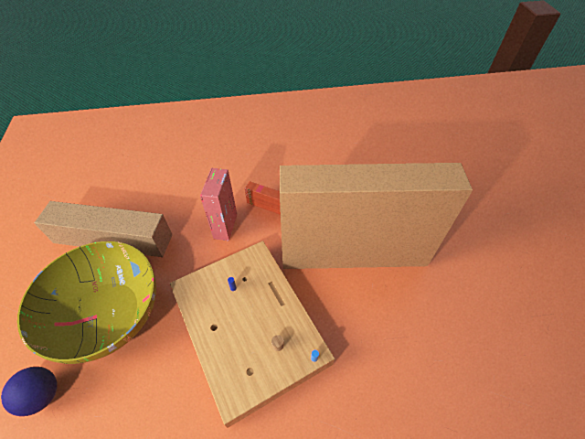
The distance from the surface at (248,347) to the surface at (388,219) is 19.3 cm.
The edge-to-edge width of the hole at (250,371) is 0.7 cm.
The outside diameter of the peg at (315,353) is 0.7 cm.
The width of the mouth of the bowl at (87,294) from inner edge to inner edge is 13.0 cm.
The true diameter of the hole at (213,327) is 0.7 cm.
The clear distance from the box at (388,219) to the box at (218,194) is 7.0 cm.
